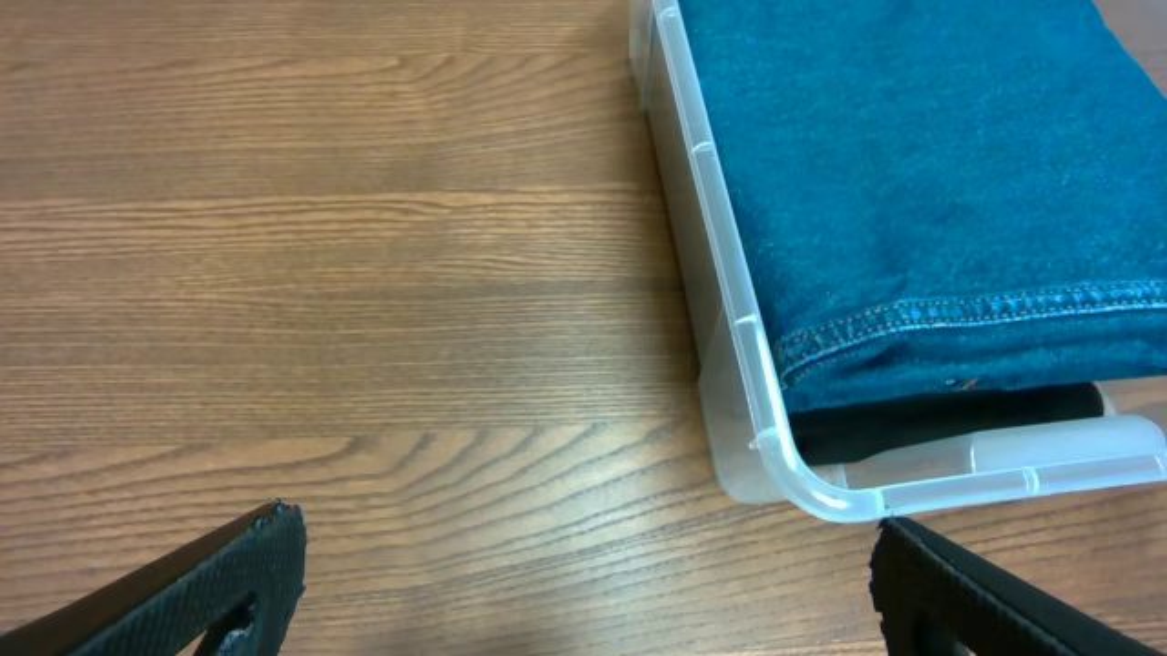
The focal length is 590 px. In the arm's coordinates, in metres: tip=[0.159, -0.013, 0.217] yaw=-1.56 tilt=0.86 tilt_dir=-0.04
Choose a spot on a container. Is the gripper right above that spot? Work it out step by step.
Container: at (1091, 454)
Where the gripper would land: (556, 567)
Gap right in the picture ~ 0.209 m
Gap up in the picture ~ 0.041 m
Picture right, in the arm's axes = (cos(yaw), sin(yaw)) = (cos(-1.56), sin(-1.56)) = (0.011, -1.000)
Picture up, in the arm's axes = (-sin(yaw), cos(yaw)) = (1.000, 0.011)
Move = gap right * picture right + gap up * picture up = 0.209 * (0.011, -1.000) + 0.041 * (1.000, 0.011) = (0.043, -0.209) m
New position = tip + move = (0.159, -0.013) + (0.043, -0.209) = (0.202, -0.222) m
Distance to move = sqrt(0.043**2 + (-0.209)**2) = 0.213 m
Lined up (within 0.02 m)? 0.213 >= 0.02, so no
